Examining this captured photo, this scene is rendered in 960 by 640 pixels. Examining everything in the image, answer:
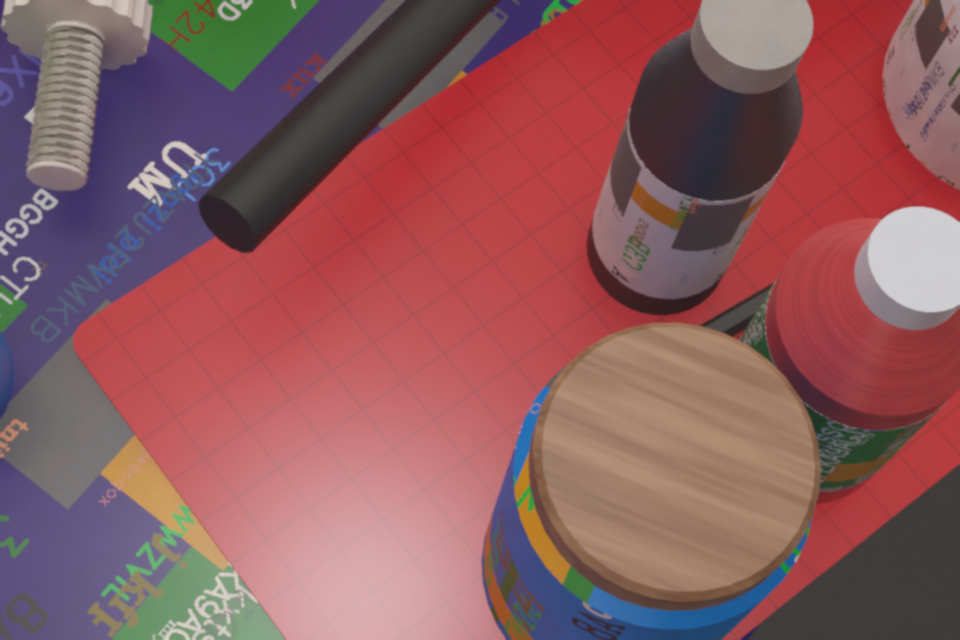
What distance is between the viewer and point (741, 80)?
0.478 meters

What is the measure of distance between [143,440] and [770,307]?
20.2 centimetres

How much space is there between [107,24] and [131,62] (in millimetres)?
25

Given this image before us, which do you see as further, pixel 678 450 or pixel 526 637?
pixel 526 637

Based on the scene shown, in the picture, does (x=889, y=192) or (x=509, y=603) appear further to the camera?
(x=889, y=192)

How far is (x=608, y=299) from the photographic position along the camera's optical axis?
2.000 ft

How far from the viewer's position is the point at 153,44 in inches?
24.90

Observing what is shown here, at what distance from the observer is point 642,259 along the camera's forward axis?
1.881 ft

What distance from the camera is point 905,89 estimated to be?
620mm

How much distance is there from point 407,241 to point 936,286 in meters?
0.198

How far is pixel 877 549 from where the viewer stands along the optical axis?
138.8cm

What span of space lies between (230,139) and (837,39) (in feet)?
0.718

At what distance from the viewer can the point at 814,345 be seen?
0.502m

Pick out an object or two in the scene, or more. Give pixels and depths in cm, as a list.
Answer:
- bolt (72,74): 58.9 cm

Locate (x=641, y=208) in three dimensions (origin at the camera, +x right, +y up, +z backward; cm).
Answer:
(4.8, 3.3, -54.7)

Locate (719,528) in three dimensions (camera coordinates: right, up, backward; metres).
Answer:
(0.060, -0.052, -0.454)

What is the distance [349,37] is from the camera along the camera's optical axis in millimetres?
640

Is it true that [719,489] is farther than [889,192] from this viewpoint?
No
